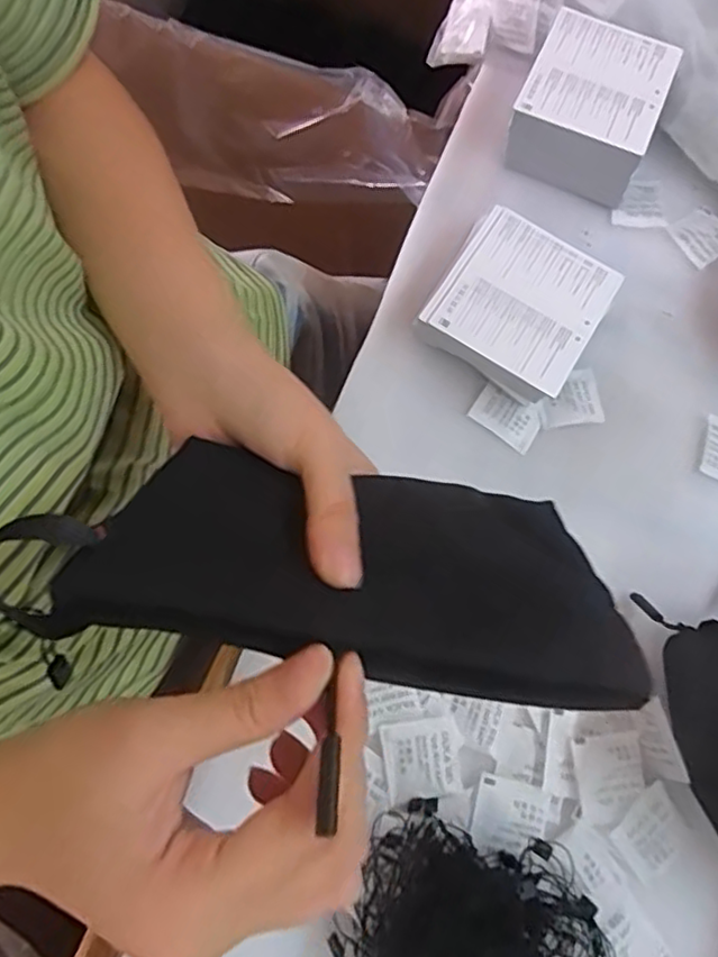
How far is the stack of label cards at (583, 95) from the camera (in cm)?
49.5
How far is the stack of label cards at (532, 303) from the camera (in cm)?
45.2
